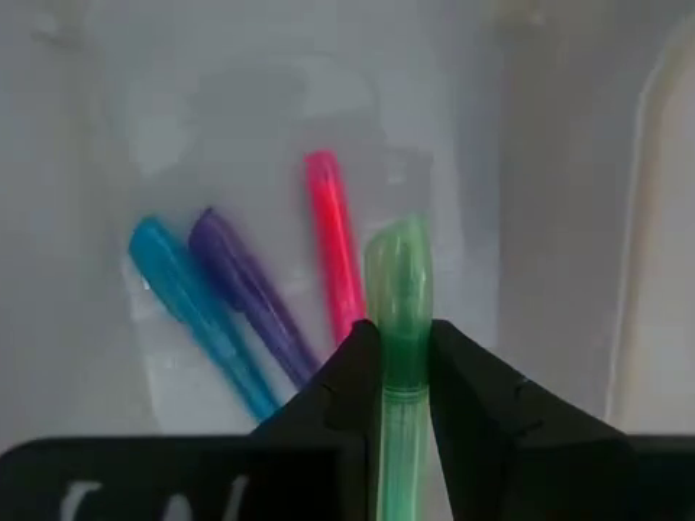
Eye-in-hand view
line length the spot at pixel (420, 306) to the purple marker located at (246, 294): 7 centimeters
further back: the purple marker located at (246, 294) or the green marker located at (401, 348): The purple marker
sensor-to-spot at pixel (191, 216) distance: 14 centimeters
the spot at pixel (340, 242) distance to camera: 15 centimeters
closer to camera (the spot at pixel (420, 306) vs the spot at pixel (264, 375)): The spot at pixel (420, 306)
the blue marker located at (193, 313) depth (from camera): 15 centimeters
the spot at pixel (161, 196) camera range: 14 centimeters
